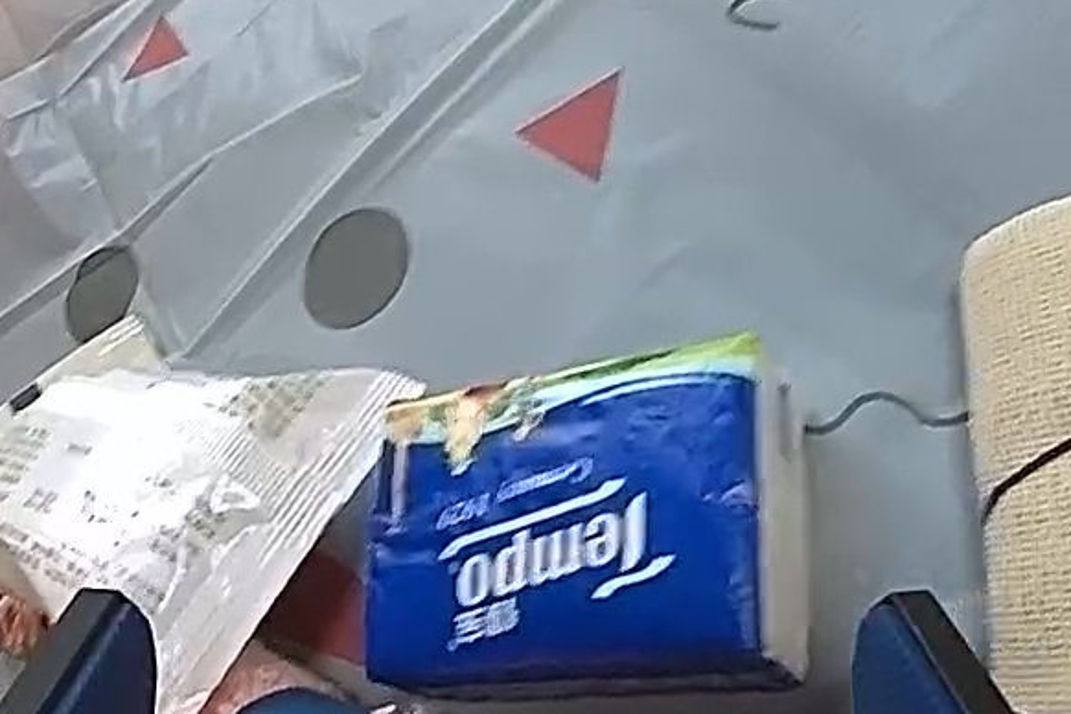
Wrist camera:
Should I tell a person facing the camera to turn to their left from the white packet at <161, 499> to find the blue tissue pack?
yes
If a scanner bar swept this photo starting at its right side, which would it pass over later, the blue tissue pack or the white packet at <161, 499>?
the white packet
